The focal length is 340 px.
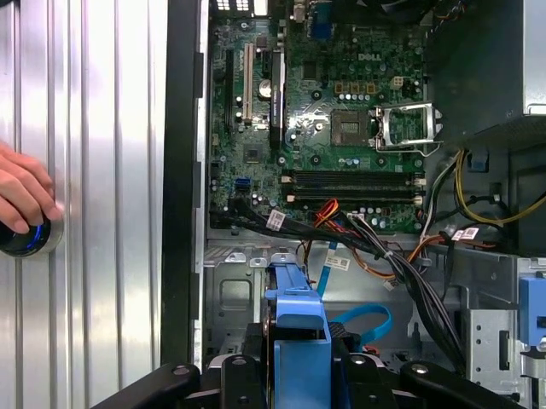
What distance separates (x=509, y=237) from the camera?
1.272 feet

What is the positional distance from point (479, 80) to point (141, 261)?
396 mm

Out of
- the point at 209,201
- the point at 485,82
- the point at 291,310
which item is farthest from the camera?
the point at 209,201

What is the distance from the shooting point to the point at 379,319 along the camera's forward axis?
39.9cm

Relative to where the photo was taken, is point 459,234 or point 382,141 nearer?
point 459,234

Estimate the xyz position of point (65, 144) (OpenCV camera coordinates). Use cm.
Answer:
(-24.4, -7.6, 39.8)

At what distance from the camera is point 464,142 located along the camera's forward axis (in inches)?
13.40

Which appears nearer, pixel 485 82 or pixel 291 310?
pixel 291 310

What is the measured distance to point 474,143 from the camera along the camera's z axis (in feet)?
1.135

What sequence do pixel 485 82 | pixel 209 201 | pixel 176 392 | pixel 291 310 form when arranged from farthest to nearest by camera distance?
pixel 209 201
pixel 485 82
pixel 291 310
pixel 176 392

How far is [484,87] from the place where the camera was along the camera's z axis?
0.293m

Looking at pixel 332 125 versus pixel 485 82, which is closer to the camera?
pixel 485 82

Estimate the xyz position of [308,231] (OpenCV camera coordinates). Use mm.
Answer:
(34, 21, 312)

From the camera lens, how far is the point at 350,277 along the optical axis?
0.398 meters

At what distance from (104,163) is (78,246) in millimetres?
104

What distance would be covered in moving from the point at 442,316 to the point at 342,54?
296 mm

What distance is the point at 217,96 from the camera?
38.5 centimetres

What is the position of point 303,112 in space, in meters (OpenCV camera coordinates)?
(0.037, -0.110, 0.386)

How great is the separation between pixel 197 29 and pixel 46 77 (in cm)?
27.8

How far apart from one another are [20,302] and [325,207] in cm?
37.2

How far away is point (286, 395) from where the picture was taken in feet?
0.388

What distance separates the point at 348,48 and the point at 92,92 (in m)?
0.305

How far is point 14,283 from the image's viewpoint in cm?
39.5
